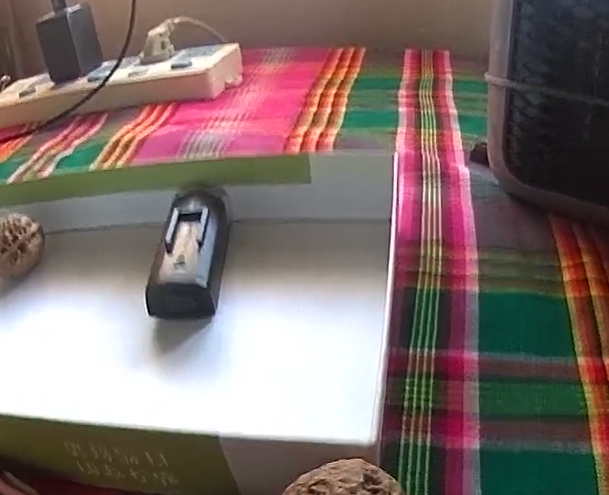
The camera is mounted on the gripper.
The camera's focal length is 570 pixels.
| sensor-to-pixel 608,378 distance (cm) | 17.1 |
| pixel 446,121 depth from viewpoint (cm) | 36.0 |
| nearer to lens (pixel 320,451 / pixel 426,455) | pixel 320,451 |
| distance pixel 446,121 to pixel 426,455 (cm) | 25.7 |
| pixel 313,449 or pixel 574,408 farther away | pixel 574,408 |
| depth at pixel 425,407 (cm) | 17.1 |
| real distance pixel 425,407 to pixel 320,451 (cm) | 5.8 |
